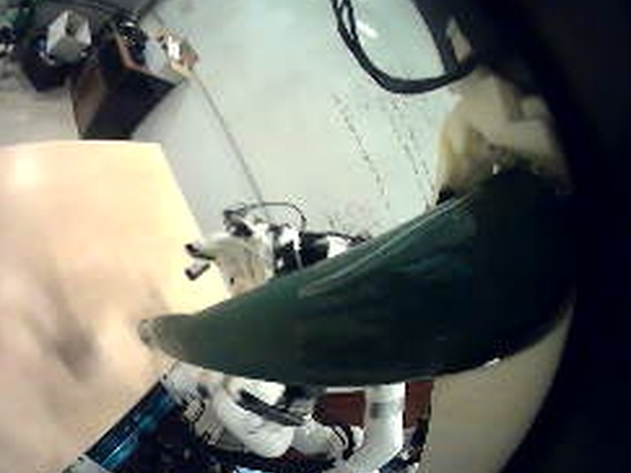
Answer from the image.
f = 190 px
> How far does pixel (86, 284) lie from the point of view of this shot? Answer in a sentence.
Relative to the camera, pixel (86, 284) sits at a depth of 21.5 cm.
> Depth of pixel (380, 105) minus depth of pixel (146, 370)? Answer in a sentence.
Pixel (380, 105) is farther from the camera than pixel (146, 370) by 67.9 cm.
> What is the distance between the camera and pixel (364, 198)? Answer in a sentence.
In camera coordinates, pixel (364, 198) has a depth of 109.4 cm.
